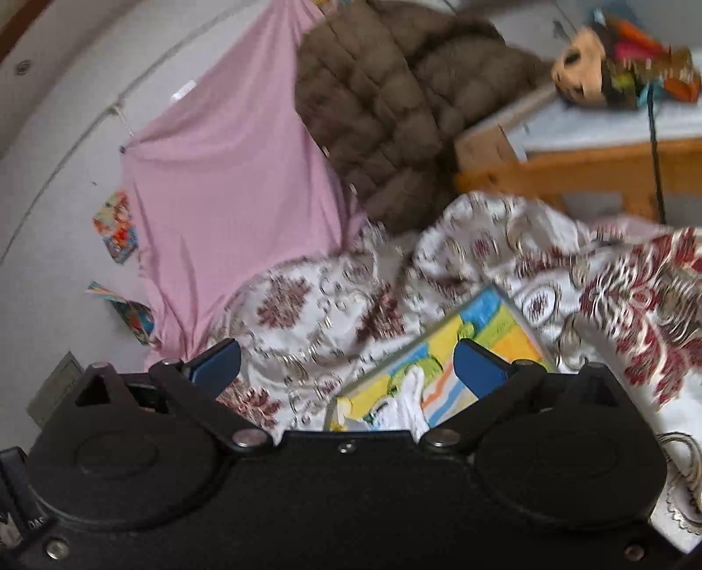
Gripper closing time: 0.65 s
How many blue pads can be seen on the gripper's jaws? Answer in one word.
Two
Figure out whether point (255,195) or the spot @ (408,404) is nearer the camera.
the spot @ (408,404)
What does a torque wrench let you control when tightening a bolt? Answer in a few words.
The tightening torque applied
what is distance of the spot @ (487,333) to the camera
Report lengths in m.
0.428 m
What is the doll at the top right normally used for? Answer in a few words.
Playing with
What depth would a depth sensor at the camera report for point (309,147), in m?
1.157 m
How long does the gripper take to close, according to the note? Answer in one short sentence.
The gripper takes 0.65 s to close.
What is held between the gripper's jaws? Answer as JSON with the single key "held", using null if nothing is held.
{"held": null}
